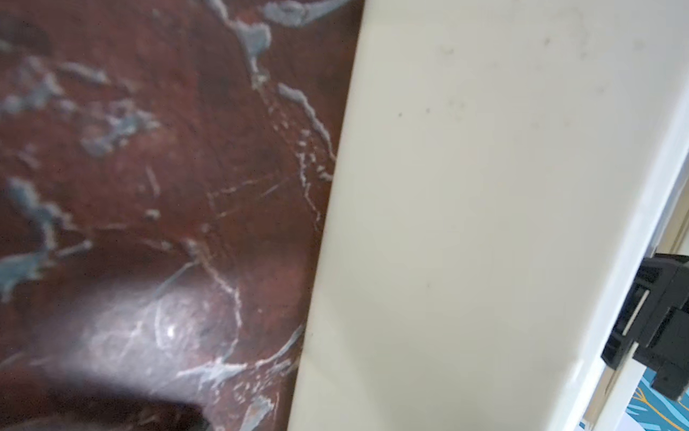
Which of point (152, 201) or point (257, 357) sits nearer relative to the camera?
point (152, 201)

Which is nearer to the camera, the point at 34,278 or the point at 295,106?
the point at 34,278

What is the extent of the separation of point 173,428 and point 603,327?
96 mm

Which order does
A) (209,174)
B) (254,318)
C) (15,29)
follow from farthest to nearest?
(254,318), (209,174), (15,29)

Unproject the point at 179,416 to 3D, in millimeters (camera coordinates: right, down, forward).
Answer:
(-41, 47, 87)

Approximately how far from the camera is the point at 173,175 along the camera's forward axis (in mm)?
70

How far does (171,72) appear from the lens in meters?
0.065

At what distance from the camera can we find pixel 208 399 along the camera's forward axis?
0.092 meters

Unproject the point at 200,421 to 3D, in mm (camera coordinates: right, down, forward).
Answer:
(-37, 49, 89)

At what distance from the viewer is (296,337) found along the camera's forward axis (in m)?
0.111

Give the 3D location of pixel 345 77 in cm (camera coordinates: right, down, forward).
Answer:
(0.0, -3.3, 9.4)

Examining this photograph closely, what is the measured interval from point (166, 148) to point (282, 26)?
34mm

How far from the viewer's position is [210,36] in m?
0.068

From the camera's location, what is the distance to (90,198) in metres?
0.061

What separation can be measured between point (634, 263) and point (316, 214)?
0.070 meters

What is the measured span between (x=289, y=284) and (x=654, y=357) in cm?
22.6

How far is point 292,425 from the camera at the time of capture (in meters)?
0.115

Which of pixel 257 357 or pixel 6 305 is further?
pixel 257 357

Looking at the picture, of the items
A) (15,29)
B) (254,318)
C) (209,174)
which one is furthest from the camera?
(254,318)

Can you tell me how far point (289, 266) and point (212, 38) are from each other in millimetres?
55

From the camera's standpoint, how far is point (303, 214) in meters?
0.097

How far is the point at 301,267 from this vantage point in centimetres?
10.3

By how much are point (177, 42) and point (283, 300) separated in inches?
2.55
